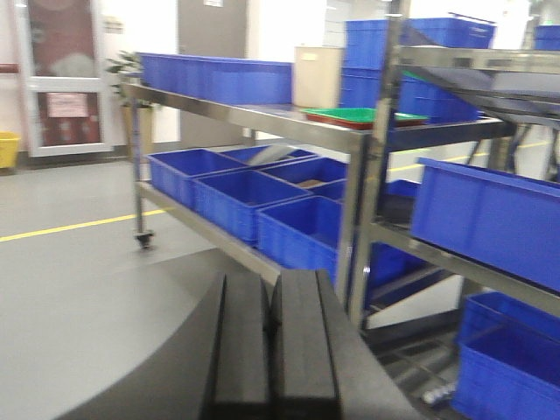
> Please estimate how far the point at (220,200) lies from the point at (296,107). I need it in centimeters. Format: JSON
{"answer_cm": 46.9}
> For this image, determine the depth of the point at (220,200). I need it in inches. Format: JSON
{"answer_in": 66.6}
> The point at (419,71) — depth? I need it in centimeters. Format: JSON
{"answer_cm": 103.2}
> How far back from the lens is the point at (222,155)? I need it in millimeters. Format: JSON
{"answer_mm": 2295}
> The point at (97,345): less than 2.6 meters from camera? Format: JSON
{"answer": true}
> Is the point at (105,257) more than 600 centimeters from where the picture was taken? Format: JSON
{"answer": false}
